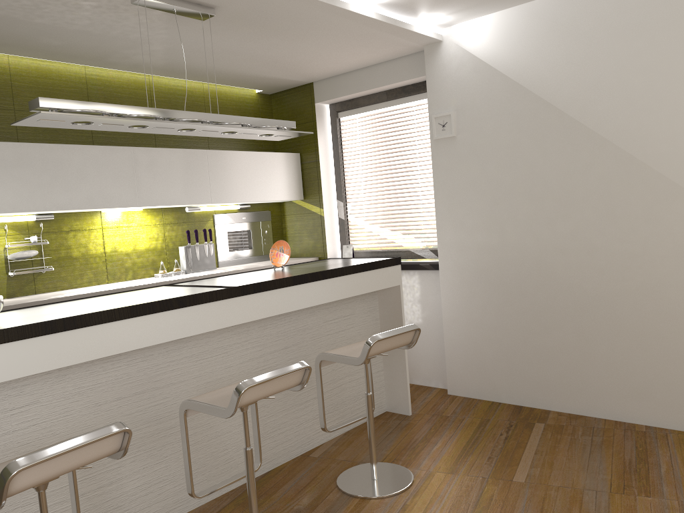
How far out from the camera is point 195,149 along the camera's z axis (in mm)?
4640

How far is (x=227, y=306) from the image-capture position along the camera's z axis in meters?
3.00

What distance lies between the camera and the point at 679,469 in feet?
10.1

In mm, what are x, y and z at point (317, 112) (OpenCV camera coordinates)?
(-221, -1307, 5378)

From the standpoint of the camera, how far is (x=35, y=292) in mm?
4035

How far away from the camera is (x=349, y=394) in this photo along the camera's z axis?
4033 mm

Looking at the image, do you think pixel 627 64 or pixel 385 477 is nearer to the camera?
pixel 385 477

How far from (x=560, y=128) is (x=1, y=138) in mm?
3655

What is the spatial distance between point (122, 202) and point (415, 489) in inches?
107

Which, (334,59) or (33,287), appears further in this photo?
(334,59)

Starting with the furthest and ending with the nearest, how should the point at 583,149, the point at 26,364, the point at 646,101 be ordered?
the point at 583,149 → the point at 646,101 → the point at 26,364

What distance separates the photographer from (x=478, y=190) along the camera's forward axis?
14.0 feet

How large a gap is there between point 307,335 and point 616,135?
89.4 inches

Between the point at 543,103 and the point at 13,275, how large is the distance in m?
3.69

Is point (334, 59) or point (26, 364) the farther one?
point (334, 59)

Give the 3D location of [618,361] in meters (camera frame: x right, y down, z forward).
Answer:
(1.76, 0.66, 3.76)

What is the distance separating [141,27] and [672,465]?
3.86m

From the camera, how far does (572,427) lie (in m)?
3.77

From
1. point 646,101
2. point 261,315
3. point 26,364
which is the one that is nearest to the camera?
point 26,364

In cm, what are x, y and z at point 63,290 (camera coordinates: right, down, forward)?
(-195, 24, 415)

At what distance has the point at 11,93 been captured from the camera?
3.94 m

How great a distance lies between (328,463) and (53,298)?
1984 mm

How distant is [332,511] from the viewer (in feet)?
9.63
